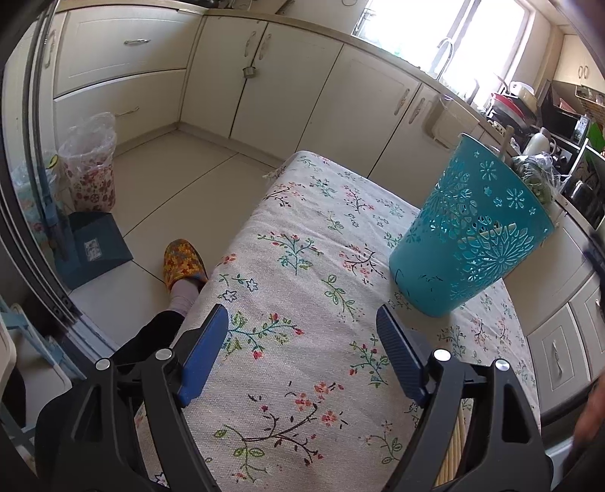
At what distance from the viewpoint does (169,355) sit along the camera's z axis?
0.067 metres

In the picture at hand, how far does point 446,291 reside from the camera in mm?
184

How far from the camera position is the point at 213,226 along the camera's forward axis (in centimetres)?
77.5

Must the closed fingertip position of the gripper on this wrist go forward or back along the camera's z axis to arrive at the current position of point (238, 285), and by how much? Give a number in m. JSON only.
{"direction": "forward", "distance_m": 0.024}

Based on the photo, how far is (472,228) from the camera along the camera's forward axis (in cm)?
14.9

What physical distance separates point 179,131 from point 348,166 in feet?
3.313

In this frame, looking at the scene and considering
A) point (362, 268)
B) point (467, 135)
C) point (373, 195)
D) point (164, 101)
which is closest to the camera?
point (467, 135)

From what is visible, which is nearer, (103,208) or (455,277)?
(455,277)

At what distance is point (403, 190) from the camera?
1.049 metres

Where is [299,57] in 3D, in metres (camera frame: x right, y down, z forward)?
(-0.004, -0.830, 0.782)

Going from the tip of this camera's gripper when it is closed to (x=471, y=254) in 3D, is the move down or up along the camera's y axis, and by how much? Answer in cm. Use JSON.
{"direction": "up", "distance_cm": 2.8}

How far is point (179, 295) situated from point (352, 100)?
0.981 metres

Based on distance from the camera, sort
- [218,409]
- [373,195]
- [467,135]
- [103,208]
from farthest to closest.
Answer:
1. [103,208]
2. [373,195]
3. [467,135]
4. [218,409]

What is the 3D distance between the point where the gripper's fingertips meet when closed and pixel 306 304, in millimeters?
38

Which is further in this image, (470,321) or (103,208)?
(103,208)

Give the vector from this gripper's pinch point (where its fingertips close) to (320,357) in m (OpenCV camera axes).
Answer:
(0.013, 0.039, 0.011)

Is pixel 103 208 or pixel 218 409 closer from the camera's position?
pixel 218 409

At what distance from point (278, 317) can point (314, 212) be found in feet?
0.437

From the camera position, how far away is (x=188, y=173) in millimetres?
914

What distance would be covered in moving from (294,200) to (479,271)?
0.656ft

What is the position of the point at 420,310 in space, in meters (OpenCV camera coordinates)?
(0.123, 0.067, 0.211)

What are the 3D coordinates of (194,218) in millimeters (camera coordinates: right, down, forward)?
(-374, -95, 764)

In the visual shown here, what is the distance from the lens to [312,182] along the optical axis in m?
0.295

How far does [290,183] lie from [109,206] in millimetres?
745

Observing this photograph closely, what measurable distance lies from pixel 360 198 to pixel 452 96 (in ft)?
2.958

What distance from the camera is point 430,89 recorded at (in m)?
0.717

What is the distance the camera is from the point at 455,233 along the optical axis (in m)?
0.163
